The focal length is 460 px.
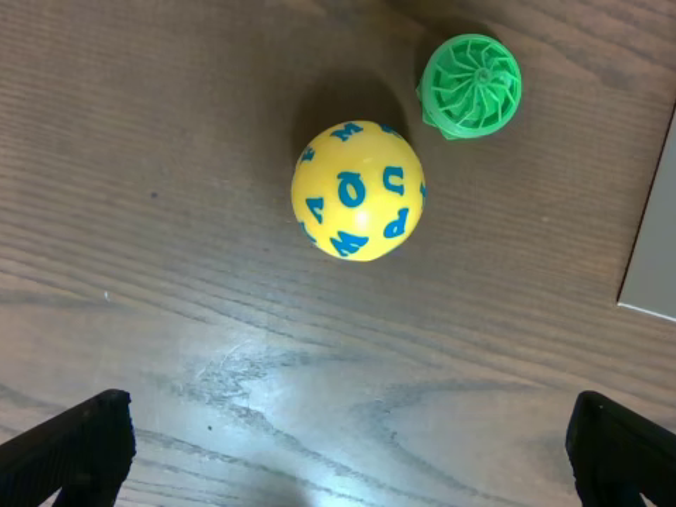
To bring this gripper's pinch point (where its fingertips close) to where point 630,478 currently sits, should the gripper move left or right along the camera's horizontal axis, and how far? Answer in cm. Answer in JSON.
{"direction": "right", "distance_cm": 4.9}

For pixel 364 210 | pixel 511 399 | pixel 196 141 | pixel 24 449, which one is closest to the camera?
pixel 24 449

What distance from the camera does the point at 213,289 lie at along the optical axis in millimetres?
257

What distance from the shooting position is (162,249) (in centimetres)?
25.4

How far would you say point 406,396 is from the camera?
0.268m

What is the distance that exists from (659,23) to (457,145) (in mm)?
137

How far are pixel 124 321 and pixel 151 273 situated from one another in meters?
0.031

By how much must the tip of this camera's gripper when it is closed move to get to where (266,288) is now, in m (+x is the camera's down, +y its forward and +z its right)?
(-0.015, 0.164, -0.040)

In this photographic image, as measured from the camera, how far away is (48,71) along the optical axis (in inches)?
9.58

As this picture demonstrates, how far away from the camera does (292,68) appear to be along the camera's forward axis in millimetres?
250

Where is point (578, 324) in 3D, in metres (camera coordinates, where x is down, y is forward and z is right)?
(0.043, 0.270, 0.144)

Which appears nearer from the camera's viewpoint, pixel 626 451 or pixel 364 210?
pixel 626 451

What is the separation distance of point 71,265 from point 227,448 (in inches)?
5.34

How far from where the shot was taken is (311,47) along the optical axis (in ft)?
0.817

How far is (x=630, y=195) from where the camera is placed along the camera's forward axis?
0.265 meters

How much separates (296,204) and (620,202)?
0.632 feet

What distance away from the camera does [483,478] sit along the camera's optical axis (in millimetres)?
275

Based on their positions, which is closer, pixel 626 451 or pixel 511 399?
pixel 626 451

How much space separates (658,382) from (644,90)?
0.175m

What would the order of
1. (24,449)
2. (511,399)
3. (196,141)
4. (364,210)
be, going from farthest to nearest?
1. (511,399)
2. (196,141)
3. (364,210)
4. (24,449)

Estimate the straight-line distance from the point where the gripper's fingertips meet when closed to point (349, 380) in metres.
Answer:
0.175

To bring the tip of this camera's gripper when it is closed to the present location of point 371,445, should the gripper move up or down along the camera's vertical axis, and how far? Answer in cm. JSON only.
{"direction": "down", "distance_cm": 8.0}

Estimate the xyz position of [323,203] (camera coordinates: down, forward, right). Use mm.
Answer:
(-22, 198, -6)

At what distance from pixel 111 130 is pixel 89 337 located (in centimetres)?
11.5

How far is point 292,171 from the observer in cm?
25.4

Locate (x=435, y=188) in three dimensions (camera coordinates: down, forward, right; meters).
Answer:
(-0.037, 0.259, 0.055)

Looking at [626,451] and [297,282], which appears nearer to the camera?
[626,451]
